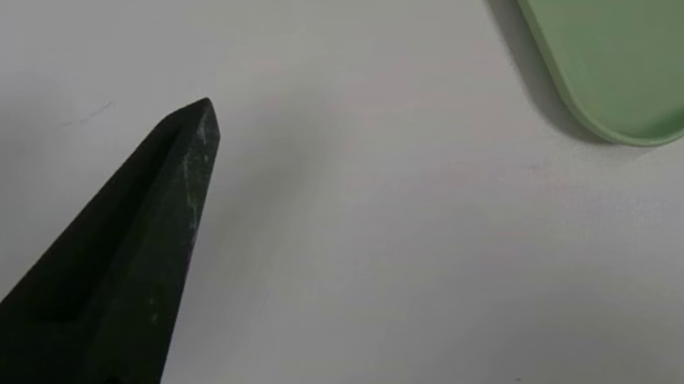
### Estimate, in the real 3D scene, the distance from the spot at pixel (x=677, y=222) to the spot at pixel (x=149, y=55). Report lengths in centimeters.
20.3 centimeters

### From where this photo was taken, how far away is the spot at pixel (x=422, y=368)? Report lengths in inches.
9.0 inches

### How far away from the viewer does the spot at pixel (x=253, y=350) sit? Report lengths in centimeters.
22.4 centimeters

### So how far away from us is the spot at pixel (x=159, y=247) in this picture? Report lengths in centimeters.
9.2 centimeters

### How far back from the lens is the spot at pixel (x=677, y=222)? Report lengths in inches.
9.4 inches

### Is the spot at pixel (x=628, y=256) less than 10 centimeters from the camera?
no

